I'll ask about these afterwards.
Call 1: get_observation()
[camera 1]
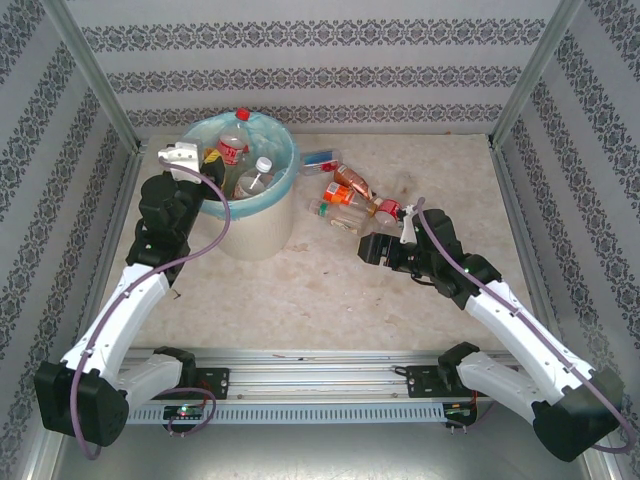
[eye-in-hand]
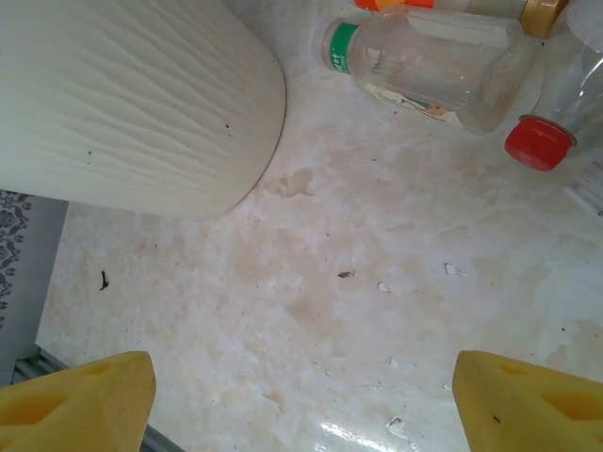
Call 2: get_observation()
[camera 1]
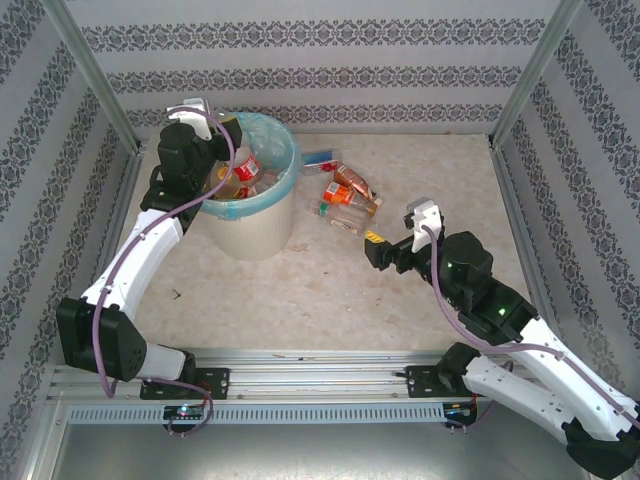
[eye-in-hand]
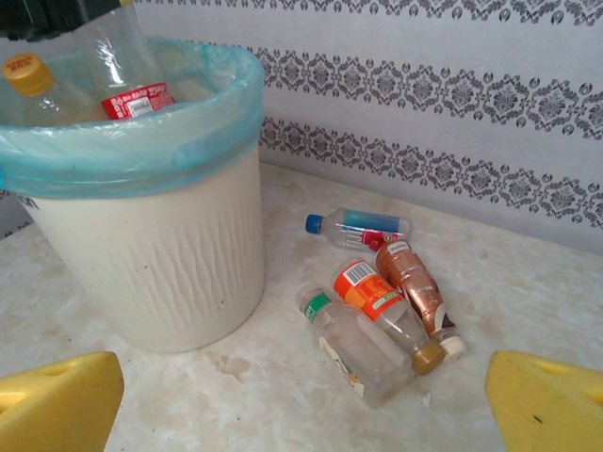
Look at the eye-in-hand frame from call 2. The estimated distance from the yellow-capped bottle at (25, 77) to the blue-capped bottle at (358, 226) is 0.429 meters.
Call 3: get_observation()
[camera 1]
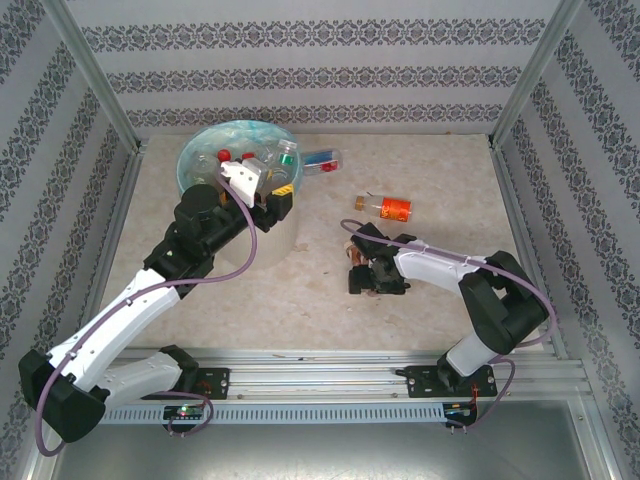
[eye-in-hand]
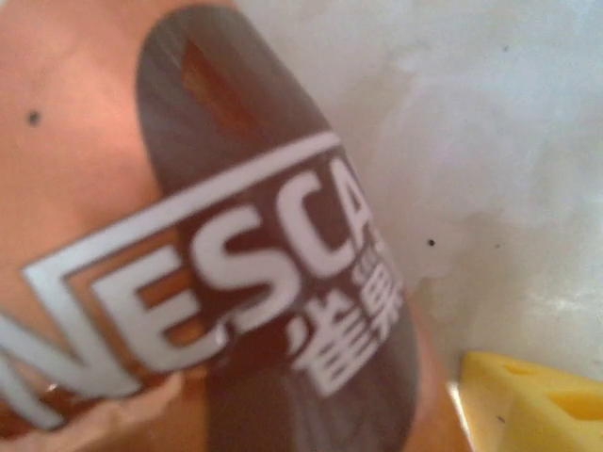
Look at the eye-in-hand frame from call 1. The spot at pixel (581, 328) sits 0.204 meters from the camera.
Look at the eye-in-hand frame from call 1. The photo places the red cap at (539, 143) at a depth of 0.196 meters.
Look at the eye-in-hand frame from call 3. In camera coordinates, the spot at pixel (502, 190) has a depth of 0.078 meters.
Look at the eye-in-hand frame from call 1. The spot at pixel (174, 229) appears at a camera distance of 0.448 meters.
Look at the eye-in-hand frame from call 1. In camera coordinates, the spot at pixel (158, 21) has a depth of 0.245 meters.
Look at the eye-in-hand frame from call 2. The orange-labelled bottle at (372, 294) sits 0.442 meters from the camera.
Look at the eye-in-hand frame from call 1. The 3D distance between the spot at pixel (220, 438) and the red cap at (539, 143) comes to 0.349 meters.
